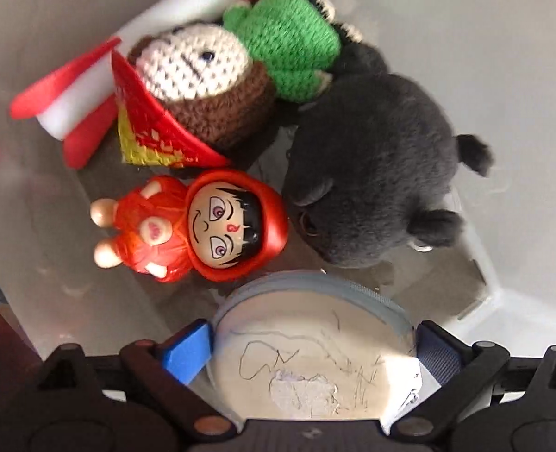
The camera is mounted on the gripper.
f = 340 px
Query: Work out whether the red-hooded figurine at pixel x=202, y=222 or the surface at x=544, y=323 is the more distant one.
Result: surface at x=544, y=323
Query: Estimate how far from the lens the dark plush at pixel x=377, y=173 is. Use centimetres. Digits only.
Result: 11.3
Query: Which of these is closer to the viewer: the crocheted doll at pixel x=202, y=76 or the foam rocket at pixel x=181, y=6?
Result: crocheted doll
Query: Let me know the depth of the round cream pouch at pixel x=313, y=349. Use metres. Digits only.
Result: 0.100
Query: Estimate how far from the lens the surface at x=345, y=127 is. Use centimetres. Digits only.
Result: 11.8
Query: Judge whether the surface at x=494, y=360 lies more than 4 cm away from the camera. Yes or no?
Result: Yes.
